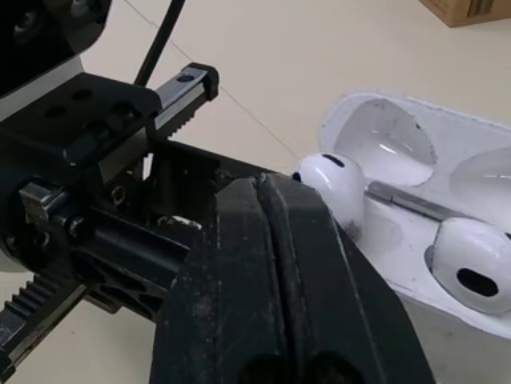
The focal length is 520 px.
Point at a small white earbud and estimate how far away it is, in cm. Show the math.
Position in the image: (477, 260)
Edge pixels: (465, 304), (502, 231)
Apparent size = √((502 − 465)² + (304 − 231)²) = 82 px
Physical size ≈ 1.5 cm
Distance = focal length × physical size / apparent size = 520 × 1.5 / 82 = 9.5 cm
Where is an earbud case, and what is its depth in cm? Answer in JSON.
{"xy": [503, 176], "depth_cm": 11.5}
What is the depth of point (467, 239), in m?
0.095
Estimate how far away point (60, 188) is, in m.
0.130
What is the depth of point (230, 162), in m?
0.152
